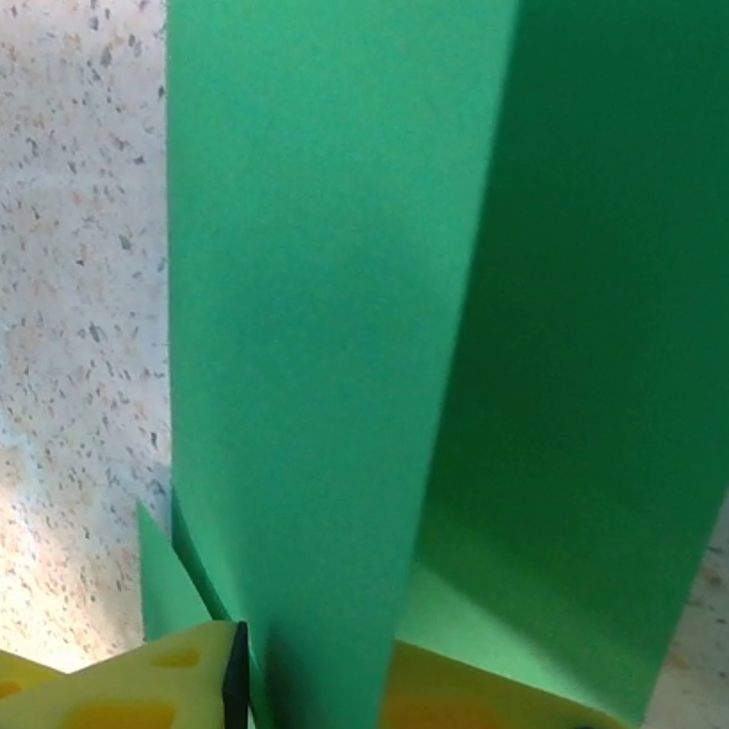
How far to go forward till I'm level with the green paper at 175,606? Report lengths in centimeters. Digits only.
4.8
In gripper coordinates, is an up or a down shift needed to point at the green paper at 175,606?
down
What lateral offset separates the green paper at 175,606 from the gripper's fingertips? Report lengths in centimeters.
left: 2.2
